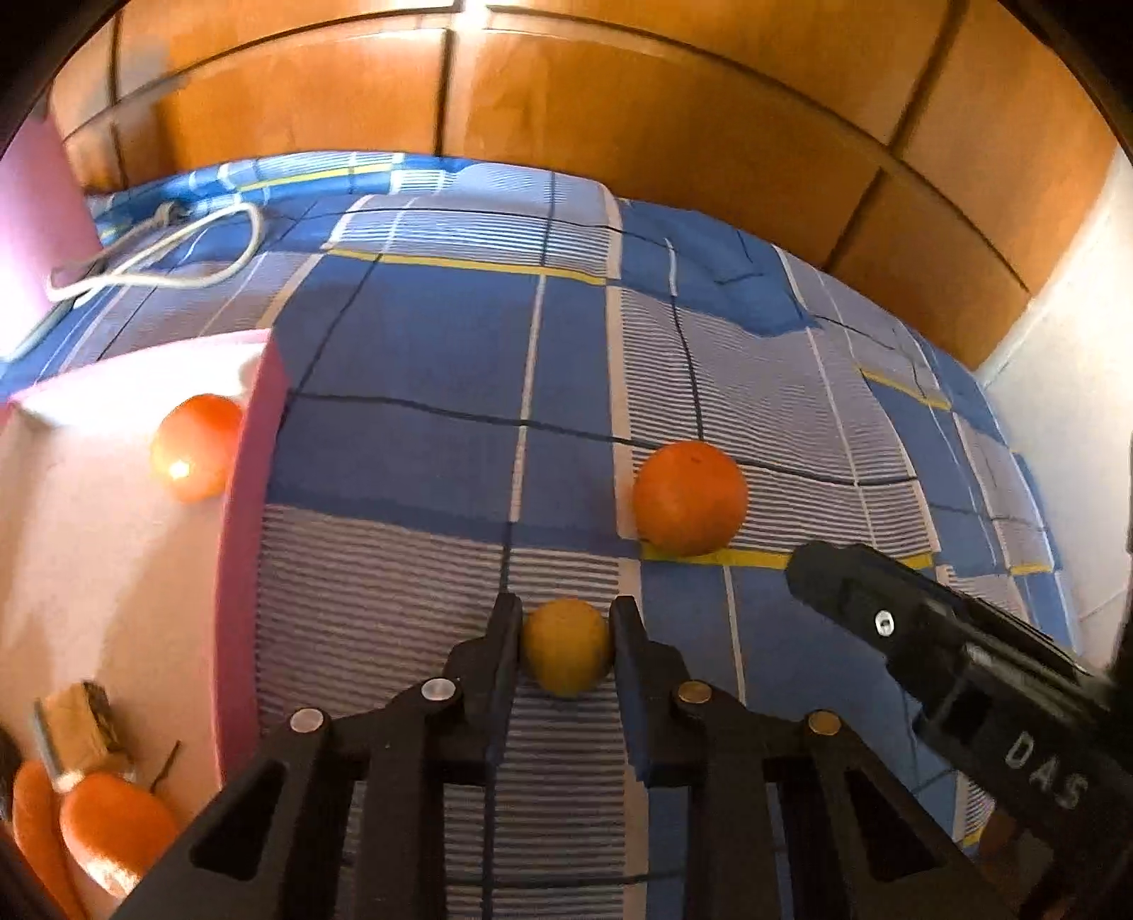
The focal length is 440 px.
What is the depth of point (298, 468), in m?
0.134
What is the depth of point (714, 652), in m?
0.132
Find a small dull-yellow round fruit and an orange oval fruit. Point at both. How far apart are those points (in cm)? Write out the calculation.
Small dull-yellow round fruit: at (568, 647), depth ~ 10.5 cm
Orange oval fruit: at (690, 490), depth ~ 13.0 cm
Difference in the image plane ~ 5.5 cm
Depth difference = 13.0 - 10.5 = 2.5 cm
Distance = sqrt(difference in the image plane**2 + depth difference**2) = sqrt(5.5**2 + 2.5**2) = 6.0 cm
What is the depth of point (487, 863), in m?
0.083
